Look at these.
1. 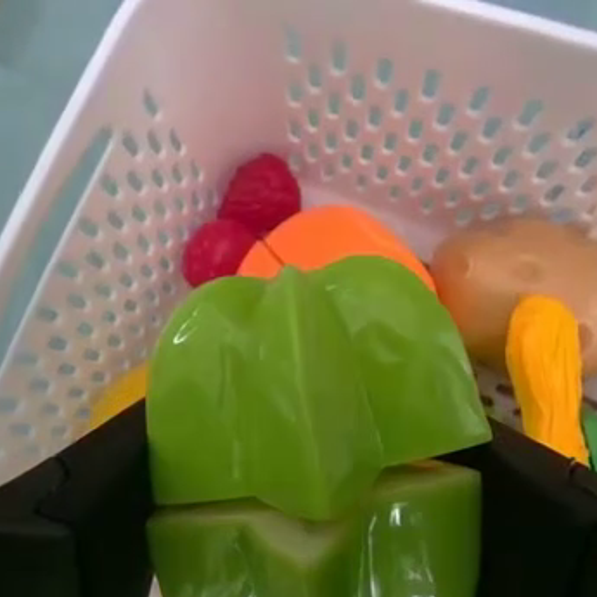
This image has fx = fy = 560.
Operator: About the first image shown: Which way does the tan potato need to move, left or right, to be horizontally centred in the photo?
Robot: left
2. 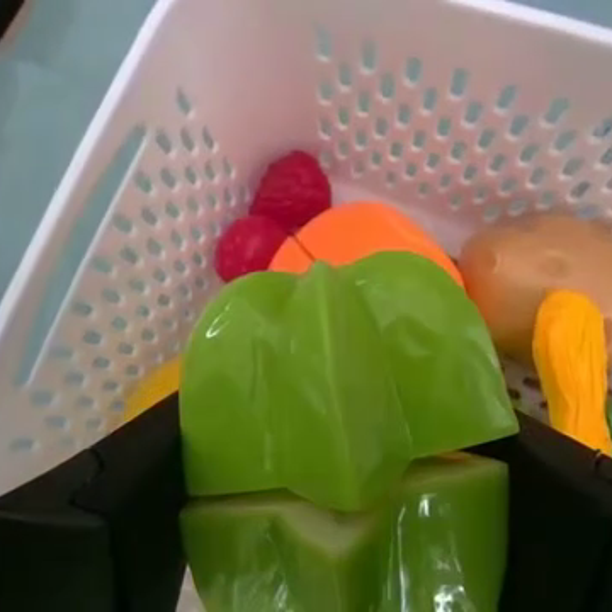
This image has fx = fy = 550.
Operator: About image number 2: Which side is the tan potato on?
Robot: right
